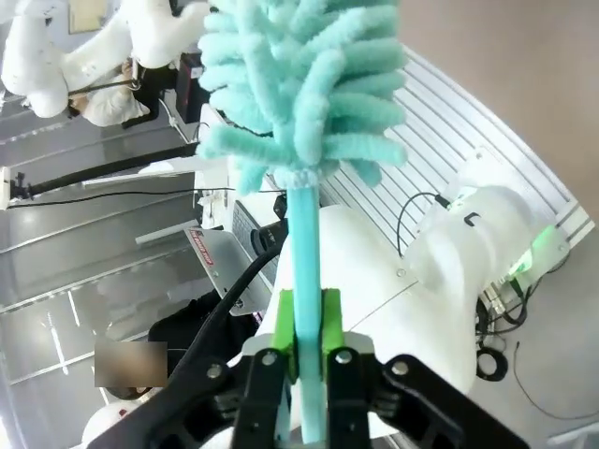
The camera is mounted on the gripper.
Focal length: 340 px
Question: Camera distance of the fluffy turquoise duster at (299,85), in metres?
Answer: 0.096 metres.

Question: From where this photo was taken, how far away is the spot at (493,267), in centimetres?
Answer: 39.7 centimetres.

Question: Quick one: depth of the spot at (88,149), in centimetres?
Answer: 343.0 centimetres.

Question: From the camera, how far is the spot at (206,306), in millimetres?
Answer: 1730 millimetres.

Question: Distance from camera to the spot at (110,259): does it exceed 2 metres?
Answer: Yes.

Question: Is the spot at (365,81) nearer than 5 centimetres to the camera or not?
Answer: No.

